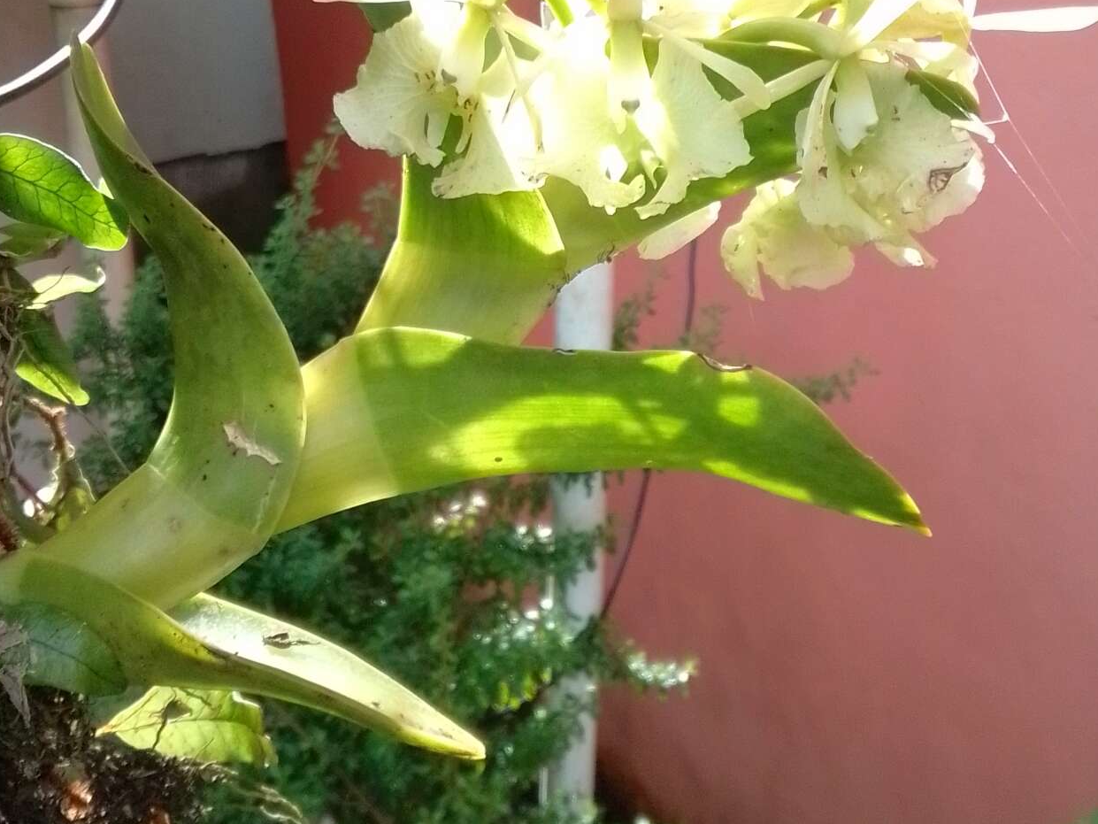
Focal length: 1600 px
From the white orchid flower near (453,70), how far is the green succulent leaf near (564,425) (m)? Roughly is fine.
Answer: Roughly 0.09m
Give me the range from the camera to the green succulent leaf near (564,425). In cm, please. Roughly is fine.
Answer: Roughly 37cm
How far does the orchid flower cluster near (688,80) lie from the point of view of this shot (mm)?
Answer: Roughly 342mm
